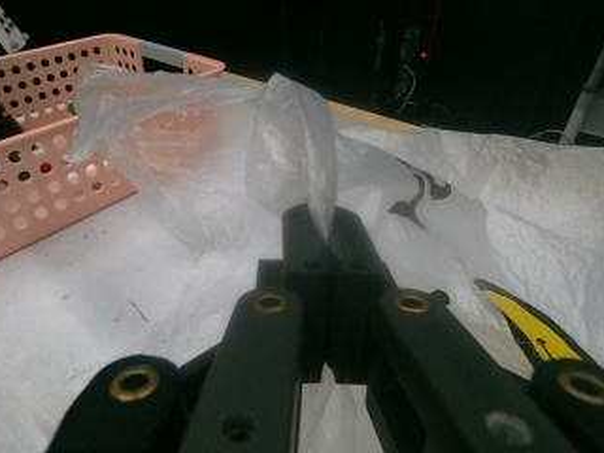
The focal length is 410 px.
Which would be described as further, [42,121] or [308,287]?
[42,121]

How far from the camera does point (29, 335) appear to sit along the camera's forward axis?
23.3 cm

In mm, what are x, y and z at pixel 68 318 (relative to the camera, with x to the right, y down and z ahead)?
(-142, 56, 243)

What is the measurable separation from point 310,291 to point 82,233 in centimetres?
28.5

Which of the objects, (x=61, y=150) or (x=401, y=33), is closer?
(x=61, y=150)

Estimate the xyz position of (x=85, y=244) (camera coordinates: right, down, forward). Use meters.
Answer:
(-0.161, 0.013, 0.298)

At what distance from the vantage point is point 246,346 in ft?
0.202

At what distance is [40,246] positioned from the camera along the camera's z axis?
11.62 inches

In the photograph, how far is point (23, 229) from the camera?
0.285m

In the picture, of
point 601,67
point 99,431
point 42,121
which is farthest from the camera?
point 601,67

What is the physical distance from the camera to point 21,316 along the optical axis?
0.244m

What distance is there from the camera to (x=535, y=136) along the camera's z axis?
61.07 inches

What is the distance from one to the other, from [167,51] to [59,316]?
281 mm

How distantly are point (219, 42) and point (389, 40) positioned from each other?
740 millimetres

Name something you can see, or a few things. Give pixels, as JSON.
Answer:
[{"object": "clear plastic bag", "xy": [197, 142]}]

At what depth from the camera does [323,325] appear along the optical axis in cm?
8.3

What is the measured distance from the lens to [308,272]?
0.264ft

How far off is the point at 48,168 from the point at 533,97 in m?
1.640
